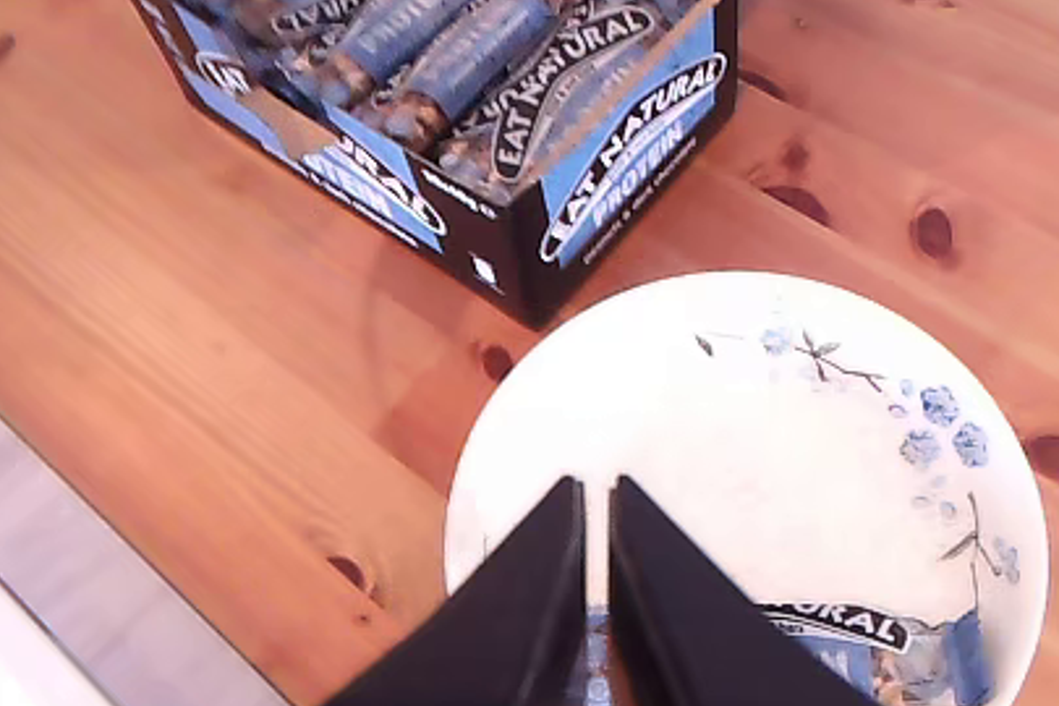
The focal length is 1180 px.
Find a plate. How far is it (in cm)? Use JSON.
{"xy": [717, 419], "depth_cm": 44.3}
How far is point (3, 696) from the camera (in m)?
0.407
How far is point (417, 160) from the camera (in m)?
0.425
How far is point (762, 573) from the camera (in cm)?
40.9
